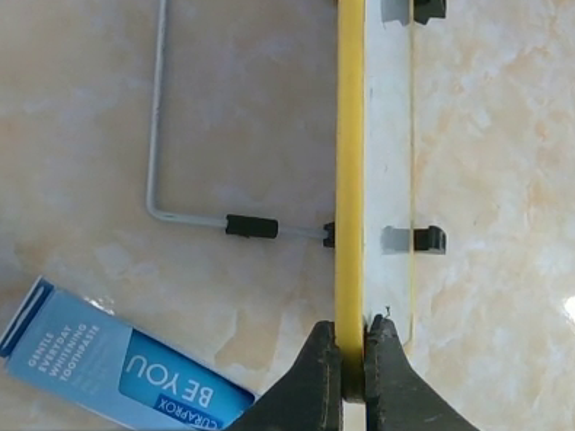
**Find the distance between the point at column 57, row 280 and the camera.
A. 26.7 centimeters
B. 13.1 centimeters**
A

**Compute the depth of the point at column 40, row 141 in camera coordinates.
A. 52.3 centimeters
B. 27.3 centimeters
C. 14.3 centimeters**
B

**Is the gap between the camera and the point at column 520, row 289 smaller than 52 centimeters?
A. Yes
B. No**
A

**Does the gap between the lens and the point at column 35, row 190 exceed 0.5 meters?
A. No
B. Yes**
A

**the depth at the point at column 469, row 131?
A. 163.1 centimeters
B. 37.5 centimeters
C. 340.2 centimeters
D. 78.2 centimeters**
B

